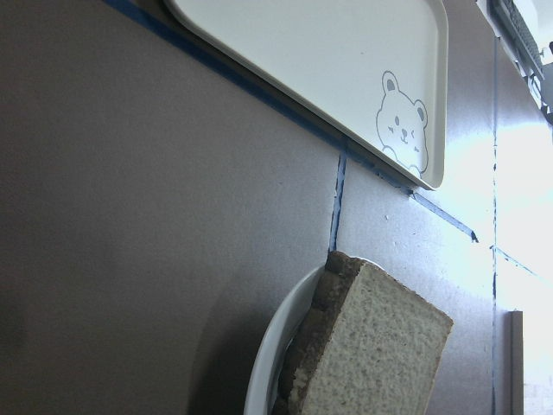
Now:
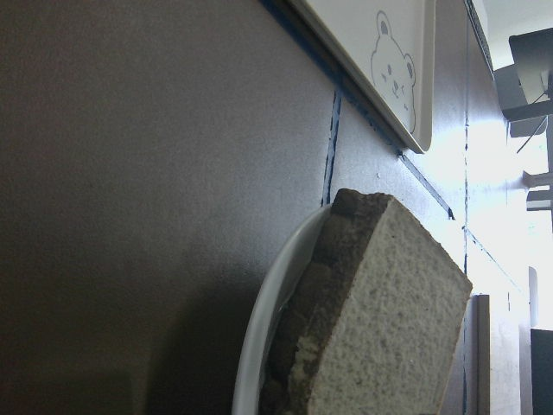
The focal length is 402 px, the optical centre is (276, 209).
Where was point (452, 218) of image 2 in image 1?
[476, 241]
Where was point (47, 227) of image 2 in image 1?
[122, 303]
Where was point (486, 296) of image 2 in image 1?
[520, 313]
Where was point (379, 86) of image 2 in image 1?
[386, 139]
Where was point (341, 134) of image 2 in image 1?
[347, 190]
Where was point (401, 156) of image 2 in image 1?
[412, 194]
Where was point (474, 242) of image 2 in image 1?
[507, 259]
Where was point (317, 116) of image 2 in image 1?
[322, 181]
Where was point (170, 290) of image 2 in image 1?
[203, 335]
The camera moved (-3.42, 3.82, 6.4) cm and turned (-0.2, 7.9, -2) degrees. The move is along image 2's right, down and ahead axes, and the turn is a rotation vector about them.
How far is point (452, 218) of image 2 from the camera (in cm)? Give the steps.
Match in image 1: (476, 241)
Lens distortion: small
With the camera's turn undone = (476, 241) rotated by (0.2, -7.9, 2) degrees = (410, 243)
Shift in x = 410 - 452 = -42 px
Pixels from centre = 410 - 276 = 134 px
Depth = (focal length * move right - pixels from centre * move ahead) / shift = (402 * (-3.42) - 134 * 6.4) / (-42) = (-1374.84 - 857.6) / (-42) = -2232.44 / (-42) = 53.2 cm
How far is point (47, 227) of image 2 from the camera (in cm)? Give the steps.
Match in image 1: (122, 303)
Lens distortion: small
With the camera's turn undone = (122, 303) rotated by (0.2, -7.9, 2) degrees = (51, 301)
Shift in y = 301 - 227 = 74 px
Pixels from centre = 301 - 209 = 92 px
Depth = (focal length * move down - pixels from centre * move ahead) / shift = (402 * 3.82 - 92 * 6.4) / 74 = (1535.64 - 588.8) / 74 = 946.84 / 74 = 12.8 cm
